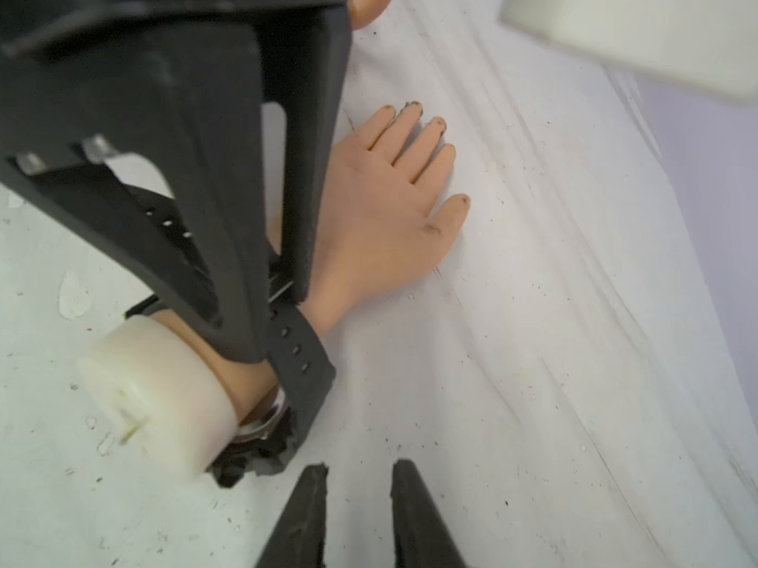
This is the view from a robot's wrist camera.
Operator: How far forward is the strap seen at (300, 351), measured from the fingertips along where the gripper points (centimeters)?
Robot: Around 3.2 cm forward.
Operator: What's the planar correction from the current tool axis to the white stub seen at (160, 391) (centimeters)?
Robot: Move the gripper 5.2 cm to the left and 2.1 cm up.
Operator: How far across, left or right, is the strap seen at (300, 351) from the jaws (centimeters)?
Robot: My estimate is 1.9 cm to the left.
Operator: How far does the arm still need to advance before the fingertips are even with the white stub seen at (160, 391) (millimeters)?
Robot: That'd be 9 mm.
